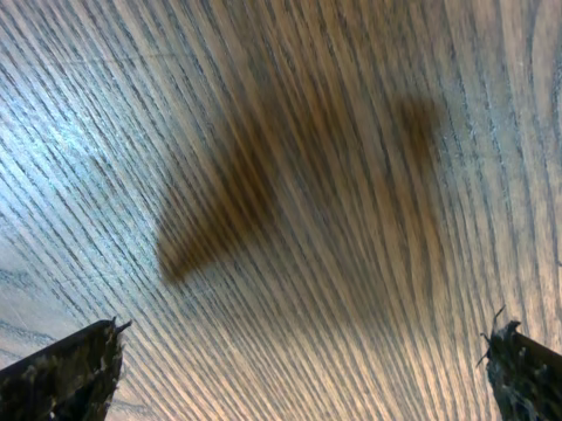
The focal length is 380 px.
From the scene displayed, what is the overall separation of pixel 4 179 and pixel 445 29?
11.6 centimetres

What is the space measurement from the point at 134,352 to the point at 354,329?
0.235ft

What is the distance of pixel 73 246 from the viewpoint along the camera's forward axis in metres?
0.111

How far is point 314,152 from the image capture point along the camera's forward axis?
0.317ft

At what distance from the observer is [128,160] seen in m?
0.100

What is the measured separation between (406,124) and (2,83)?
0.096 meters

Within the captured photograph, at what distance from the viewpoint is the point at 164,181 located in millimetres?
102

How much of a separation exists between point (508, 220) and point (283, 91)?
7.1 cm

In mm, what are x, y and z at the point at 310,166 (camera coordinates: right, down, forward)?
(8, -11, 98)

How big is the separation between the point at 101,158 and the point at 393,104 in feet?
0.244

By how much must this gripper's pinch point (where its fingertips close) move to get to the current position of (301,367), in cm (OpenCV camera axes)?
(0.0, 1.9, 3.3)

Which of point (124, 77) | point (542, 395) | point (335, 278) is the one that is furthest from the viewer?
point (335, 278)

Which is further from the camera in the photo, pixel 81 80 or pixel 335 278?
pixel 335 278

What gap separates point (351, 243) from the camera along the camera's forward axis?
107mm

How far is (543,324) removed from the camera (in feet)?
0.383

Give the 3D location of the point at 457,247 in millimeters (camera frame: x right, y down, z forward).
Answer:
(51, 11, 106)

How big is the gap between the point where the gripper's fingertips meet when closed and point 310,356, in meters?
0.034

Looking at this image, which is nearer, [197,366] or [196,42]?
[196,42]

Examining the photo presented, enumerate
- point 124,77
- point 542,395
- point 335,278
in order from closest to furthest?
point 542,395 < point 124,77 < point 335,278

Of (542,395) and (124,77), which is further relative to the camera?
(124,77)

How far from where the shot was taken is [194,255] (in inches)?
4.36

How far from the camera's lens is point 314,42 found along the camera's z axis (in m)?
0.086

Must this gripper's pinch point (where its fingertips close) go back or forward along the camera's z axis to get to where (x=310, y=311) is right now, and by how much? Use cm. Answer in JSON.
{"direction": "forward", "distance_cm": 2.3}

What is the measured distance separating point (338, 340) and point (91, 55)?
0.343ft

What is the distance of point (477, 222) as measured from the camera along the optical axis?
0.337 feet

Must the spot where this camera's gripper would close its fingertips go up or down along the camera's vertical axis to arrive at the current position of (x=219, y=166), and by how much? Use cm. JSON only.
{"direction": "up", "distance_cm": 4.5}

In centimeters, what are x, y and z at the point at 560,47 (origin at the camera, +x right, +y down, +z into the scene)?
(6.5, -3.8, 8.3)
